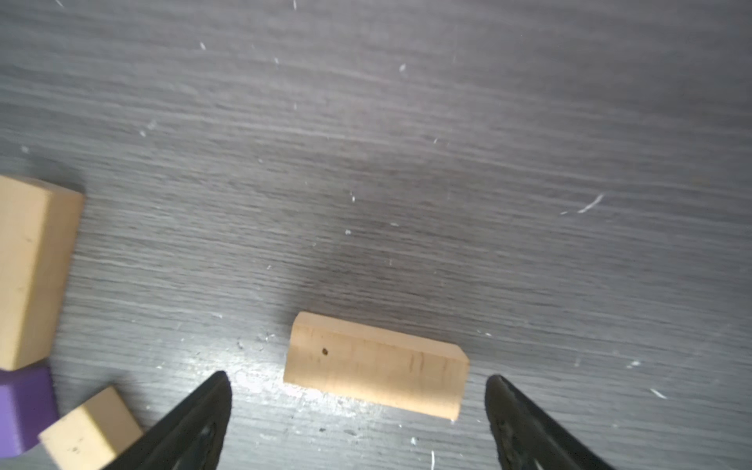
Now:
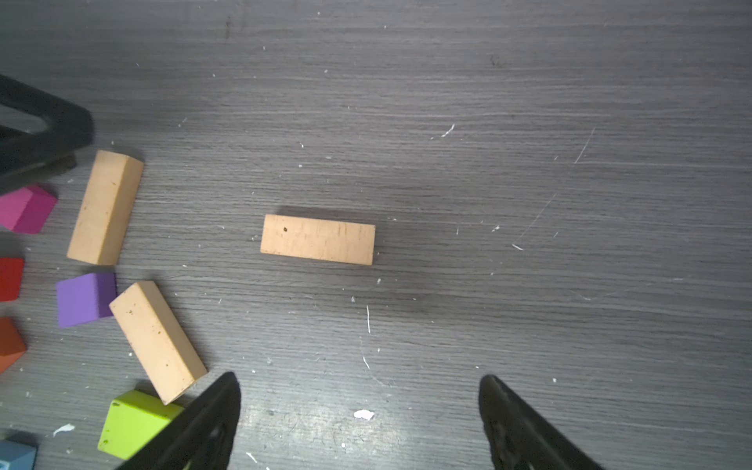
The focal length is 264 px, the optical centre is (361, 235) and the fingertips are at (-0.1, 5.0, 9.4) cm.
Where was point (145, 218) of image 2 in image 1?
[92, 287]
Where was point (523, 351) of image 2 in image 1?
out of view
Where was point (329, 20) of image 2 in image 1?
out of view
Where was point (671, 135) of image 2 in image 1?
out of view
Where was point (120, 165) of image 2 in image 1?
[38, 208]
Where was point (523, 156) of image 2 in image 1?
[696, 259]
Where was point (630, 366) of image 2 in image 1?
out of view
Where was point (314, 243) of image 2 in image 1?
[370, 379]
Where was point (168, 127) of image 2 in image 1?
[122, 134]
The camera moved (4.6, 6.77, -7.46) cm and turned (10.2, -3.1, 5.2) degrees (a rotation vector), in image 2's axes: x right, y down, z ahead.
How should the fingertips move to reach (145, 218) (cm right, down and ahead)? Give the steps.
In image 1: (92, 287)
Lens distortion: small
Corrected for the turn = (92, 287) rotated by (-10.2, 3.1, -5.2) degrees = (113, 358)
Parallax in y = 358 - 218 = 140 px
Pixels from centre = 358 - 235 = 123 px
Depth = (focal length · move down - pixels from centre · move ahead) / parallax = (264 · 6.77 - 123 · (-7.46)) / 140 = (1787.28 - (-917.58)) / 140 = 2704.86 / 140 = 19.3 cm
Right of the camera = (x - centre x) · depth / focal length = (145 - 361) · 19.3 / 264 = -15.8 cm
Down from the camera = (y - centre y) · depth / focal length = (218 - 235) · 19.3 / 264 = -1.2 cm
From the fingertips = (right, down, depth) - fingertips = (-15.8, -1.2, 19.3) - (-0.1, 5.0, 9.4) = (-15.7, -6.2, 9.9) cm
Between the fingers? no
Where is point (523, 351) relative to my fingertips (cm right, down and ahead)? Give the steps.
In image 1: out of view, so can't triangulate
Depth by eye ≈ 16.8 cm
Right of the camera ≈ 10.3 cm
Down from the camera ≈ 6.9 cm
From the fingertips = (right, down, depth) - fingertips = (10.3, 6.9, 16.8) - (-0.1, 5.0, 9.4) = (10.4, 1.9, 7.4) cm
Between the fingers? no
